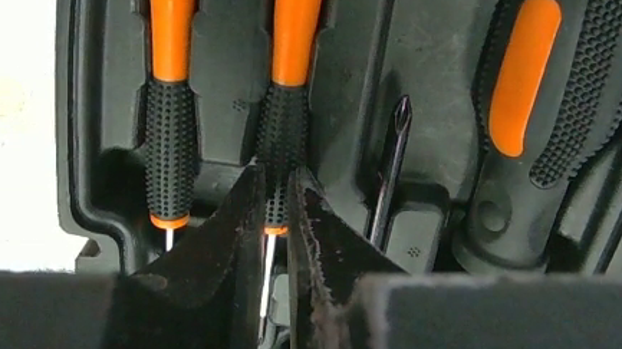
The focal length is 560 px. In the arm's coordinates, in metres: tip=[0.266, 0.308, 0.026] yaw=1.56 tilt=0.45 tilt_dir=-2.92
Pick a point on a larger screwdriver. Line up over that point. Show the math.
Larger screwdriver: at (566, 45)
Going straight down, the gripper lands at: (276, 178)
Offset right in the picture ≈ 0.063 m
Offset up in the picture ≈ 0.043 m
Picture right, in the arm's axes = (cos(yaw), sin(yaw)) = (cos(1.56), sin(1.56)) = (0.011, 1.000)
Picture up, in the arm's axes = (-sin(yaw), cos(yaw)) = (-1.000, 0.011)
Move = offset right · picture right + offset up · picture up = 0.063 · (0.011, 1.000) + 0.043 · (-1.000, 0.011) = (-0.042, 0.063) m
Goal = tip + move = (0.266, 0.308) + (-0.042, 0.063) = (0.224, 0.371) m
Distance to move = √((-0.042)² + 0.063²) = 0.076 m
Lined up to begin with (within 0.02 m)? 0.076 ≥ 0.02, so no
